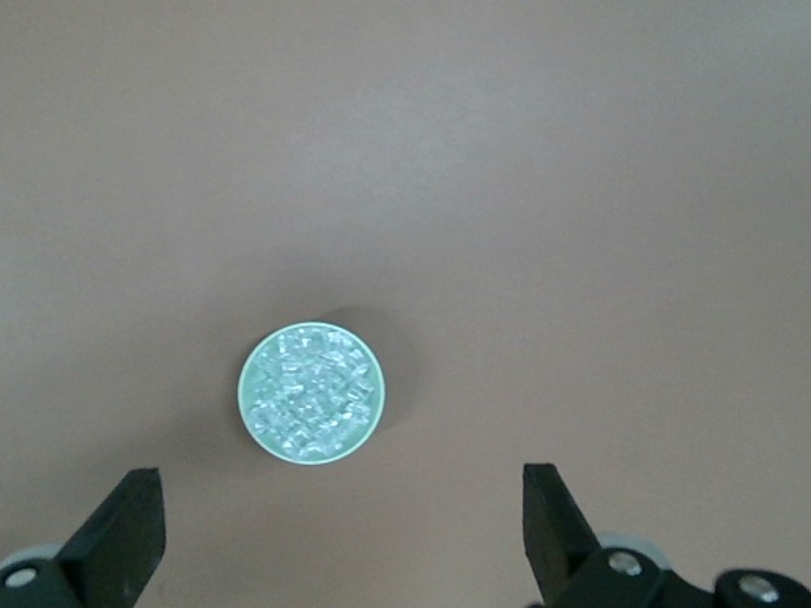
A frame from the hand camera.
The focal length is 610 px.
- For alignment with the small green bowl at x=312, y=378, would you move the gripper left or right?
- Left
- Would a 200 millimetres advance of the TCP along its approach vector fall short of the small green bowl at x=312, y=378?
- Yes
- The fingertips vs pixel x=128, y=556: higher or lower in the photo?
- Higher
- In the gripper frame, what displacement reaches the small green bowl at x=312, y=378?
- 54 millimetres left, then 107 millimetres down, then 409 millimetres forward
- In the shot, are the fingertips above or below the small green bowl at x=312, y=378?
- Below
